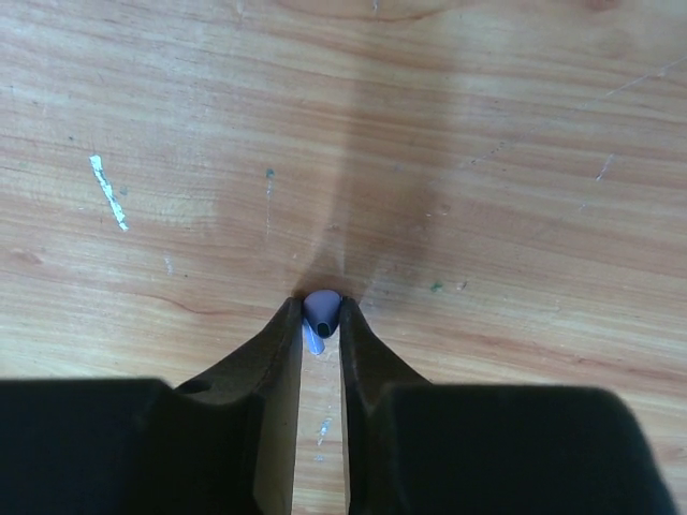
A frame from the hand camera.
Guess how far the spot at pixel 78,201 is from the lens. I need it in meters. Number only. 0.128
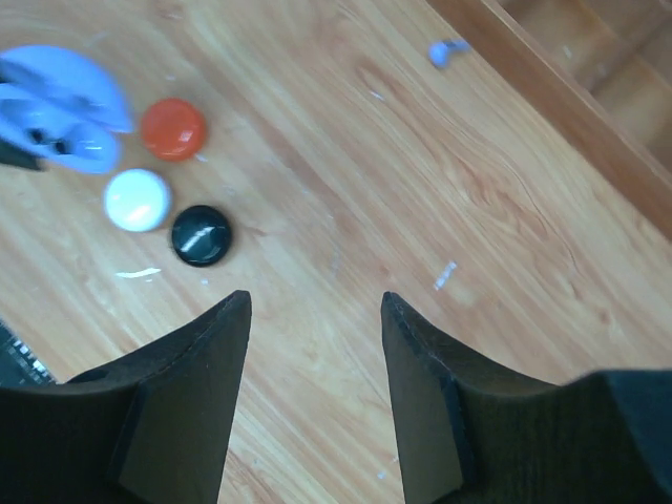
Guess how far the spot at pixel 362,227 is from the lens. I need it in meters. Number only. 0.331
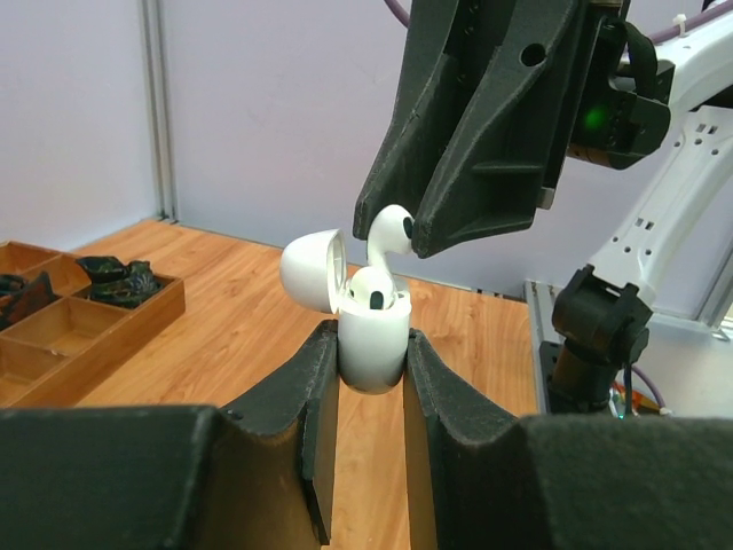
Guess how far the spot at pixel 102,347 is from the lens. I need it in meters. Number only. 0.442
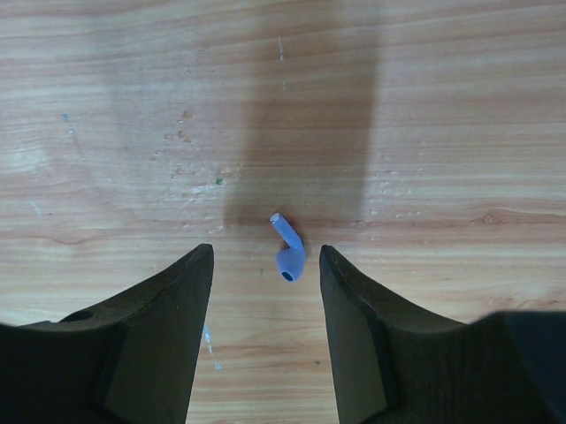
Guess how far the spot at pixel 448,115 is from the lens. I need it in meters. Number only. 0.134
